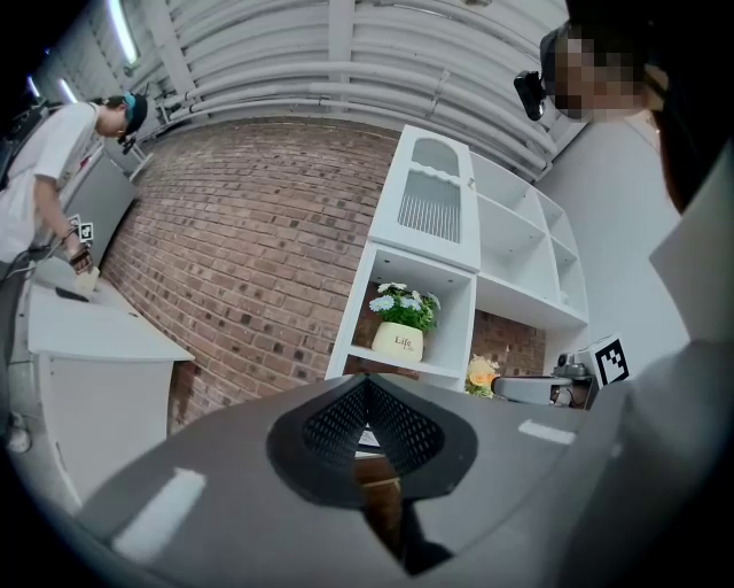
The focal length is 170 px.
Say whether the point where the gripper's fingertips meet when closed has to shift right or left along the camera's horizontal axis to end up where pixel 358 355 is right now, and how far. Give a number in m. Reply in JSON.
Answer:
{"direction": "left", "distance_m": 0.025}

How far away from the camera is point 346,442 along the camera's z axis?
74 millimetres

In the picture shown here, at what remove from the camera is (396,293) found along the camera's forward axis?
41.3cm

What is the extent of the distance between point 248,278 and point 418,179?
756mm

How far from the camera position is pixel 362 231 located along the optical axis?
77.9 cm

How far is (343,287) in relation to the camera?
697mm

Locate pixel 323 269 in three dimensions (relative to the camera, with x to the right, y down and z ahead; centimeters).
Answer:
(-17.8, -8.3, 70.9)

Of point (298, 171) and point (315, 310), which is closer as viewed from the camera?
point (315, 310)

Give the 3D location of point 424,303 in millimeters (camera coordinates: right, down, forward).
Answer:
(147, 37, 424)

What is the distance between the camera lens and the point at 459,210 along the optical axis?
0.457m

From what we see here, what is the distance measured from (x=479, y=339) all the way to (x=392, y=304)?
57.1cm

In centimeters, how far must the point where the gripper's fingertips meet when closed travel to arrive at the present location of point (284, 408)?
6.6

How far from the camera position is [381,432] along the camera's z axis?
8.4 cm

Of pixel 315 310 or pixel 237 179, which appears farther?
pixel 237 179

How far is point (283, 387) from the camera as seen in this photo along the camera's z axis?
563 millimetres

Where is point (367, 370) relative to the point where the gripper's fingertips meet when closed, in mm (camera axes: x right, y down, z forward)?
(-5, 250, 500)

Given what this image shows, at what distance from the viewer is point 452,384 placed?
0.347 metres

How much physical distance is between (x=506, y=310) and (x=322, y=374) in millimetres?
753

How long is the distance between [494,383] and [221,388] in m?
0.874

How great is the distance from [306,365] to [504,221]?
3.104 feet

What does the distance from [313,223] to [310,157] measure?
529 mm

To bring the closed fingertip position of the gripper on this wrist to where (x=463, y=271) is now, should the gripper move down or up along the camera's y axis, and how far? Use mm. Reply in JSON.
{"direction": "up", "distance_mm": 98}

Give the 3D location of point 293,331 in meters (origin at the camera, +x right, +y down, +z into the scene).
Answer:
(-0.283, 0.163, 0.626)

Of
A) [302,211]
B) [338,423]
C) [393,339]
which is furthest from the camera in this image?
[302,211]

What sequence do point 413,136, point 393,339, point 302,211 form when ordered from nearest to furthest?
1. point 393,339
2. point 413,136
3. point 302,211

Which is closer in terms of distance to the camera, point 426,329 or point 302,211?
point 426,329

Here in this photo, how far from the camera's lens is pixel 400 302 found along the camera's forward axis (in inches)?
16.23
